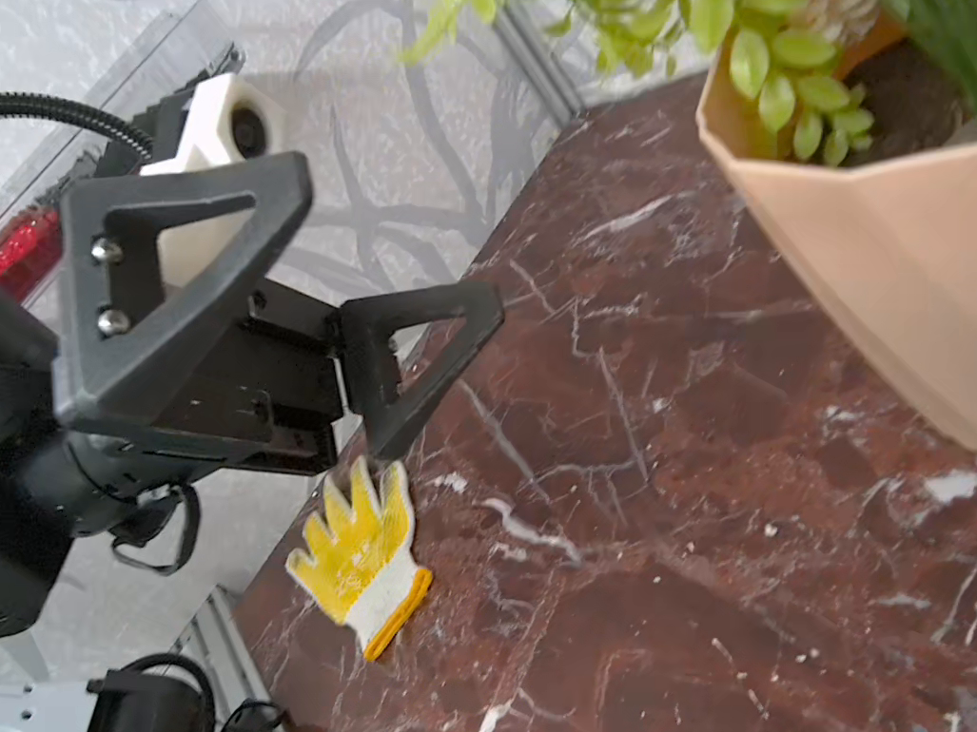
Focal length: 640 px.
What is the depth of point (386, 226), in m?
0.782
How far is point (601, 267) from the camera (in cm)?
57.7
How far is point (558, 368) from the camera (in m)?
0.541
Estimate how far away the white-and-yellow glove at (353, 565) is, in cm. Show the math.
Actual span ≈ 12.3 cm
Edge pixels: (315, 600), (413, 511)
Apparent span = sqrt((413 - 315)^2 + (600 - 511)^2) = 132 px
Depth = focal length * actual span / apparent span = 640 * 12.3 / 132 = 59.6 cm
